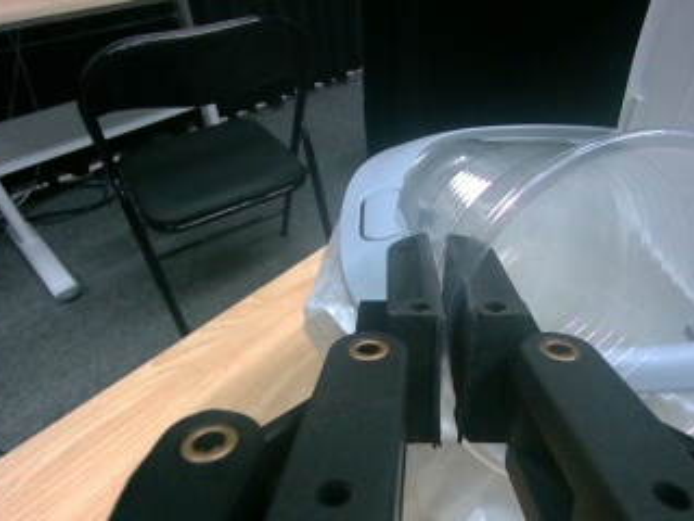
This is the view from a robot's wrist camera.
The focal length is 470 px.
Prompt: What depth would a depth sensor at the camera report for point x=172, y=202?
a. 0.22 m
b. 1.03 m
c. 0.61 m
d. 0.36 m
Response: b

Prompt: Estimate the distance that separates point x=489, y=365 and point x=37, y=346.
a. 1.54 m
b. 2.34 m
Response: a

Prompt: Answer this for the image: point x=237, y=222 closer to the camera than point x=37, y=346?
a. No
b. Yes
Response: a

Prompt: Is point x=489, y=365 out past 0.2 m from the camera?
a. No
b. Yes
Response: a

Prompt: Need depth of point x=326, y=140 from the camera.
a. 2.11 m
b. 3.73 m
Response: a

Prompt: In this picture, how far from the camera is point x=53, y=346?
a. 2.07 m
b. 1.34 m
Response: b

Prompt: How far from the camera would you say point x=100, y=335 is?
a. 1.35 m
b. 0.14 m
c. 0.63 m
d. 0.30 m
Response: a

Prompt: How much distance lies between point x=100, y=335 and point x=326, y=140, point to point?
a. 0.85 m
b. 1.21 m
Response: b

